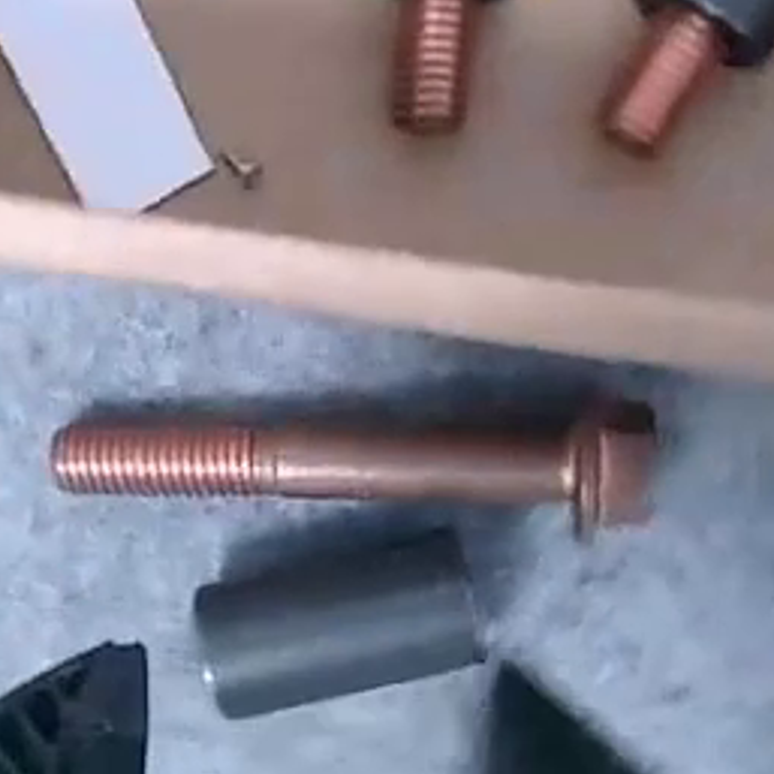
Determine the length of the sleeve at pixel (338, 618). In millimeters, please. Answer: 34
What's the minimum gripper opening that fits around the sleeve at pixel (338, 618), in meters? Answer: 0.017
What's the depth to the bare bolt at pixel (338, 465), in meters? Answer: 0.168
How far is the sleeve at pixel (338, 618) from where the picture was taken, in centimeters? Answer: 16.4
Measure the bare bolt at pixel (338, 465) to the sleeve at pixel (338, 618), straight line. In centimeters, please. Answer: 1.9
